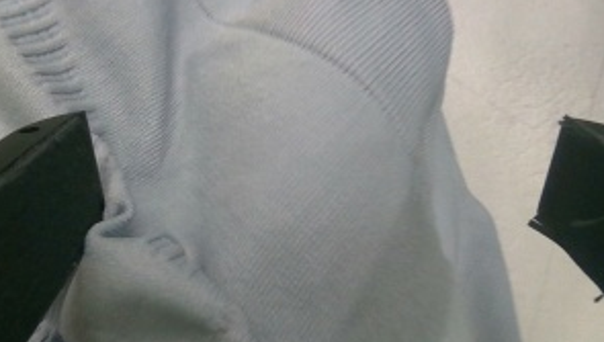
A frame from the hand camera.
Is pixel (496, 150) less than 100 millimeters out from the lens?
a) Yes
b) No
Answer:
b) No
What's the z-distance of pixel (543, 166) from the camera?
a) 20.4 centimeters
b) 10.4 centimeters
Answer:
a) 20.4 centimeters
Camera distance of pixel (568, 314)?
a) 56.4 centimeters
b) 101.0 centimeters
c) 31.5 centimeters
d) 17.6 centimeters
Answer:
d) 17.6 centimeters
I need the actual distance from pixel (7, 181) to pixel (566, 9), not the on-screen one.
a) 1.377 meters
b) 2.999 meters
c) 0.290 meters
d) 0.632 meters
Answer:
c) 0.290 meters
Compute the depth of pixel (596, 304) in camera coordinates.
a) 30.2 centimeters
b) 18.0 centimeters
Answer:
b) 18.0 centimeters
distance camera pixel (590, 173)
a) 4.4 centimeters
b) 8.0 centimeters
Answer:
b) 8.0 centimeters
